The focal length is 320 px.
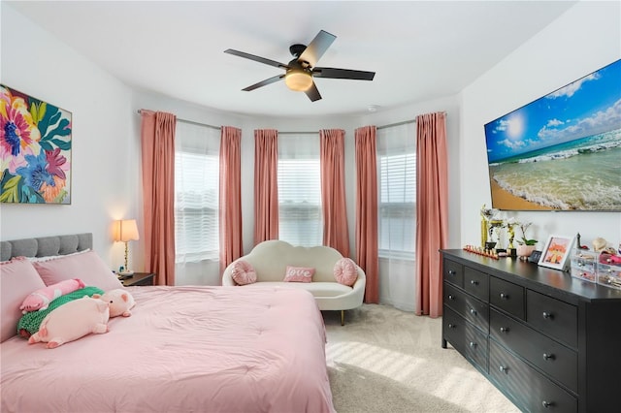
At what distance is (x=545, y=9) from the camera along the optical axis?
7.47ft

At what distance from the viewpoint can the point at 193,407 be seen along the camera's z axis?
124 centimetres

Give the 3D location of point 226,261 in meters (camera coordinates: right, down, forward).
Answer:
(-1.20, 0.79, 4.63)

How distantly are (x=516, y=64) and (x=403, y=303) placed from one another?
10.3ft

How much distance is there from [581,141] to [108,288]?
134 inches

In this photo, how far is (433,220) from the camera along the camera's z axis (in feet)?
13.6

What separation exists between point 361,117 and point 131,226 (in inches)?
136

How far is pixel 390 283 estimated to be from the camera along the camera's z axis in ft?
15.2

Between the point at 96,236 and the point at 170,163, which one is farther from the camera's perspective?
the point at 170,163

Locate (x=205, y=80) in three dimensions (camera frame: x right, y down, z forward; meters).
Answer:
(-1.16, -1.39, 3.57)

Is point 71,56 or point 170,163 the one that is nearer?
point 71,56

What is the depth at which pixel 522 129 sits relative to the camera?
261 centimetres

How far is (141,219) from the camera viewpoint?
3973 mm

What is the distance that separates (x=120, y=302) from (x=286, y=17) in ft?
7.50

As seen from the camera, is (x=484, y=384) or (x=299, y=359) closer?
(x=299, y=359)

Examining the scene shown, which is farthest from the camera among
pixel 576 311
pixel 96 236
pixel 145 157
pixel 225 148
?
pixel 225 148

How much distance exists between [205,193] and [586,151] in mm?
4106

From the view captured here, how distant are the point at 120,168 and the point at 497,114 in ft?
13.1

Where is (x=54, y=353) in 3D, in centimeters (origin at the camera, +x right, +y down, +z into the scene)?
(-120, 69, 152)

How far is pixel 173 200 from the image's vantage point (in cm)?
411

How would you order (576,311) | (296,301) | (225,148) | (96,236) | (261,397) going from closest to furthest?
(261,397), (576,311), (296,301), (96,236), (225,148)

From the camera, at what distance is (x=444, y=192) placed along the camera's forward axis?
13.4 feet

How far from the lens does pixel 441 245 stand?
4121 mm
